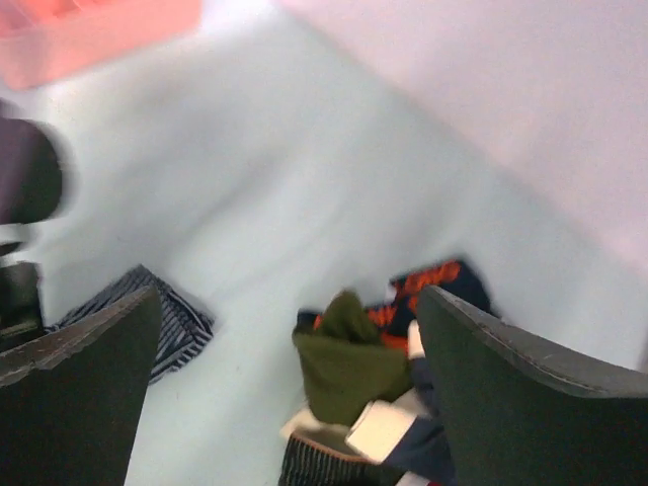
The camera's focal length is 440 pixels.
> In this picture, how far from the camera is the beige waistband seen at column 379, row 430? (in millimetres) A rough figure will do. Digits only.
371
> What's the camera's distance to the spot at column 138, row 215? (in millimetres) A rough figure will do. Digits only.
462
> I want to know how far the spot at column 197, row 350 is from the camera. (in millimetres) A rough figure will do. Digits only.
405
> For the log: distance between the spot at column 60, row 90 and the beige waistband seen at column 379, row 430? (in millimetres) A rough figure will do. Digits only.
523
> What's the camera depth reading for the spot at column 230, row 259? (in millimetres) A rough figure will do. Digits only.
468
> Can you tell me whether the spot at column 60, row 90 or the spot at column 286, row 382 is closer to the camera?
spot at column 286, row 382
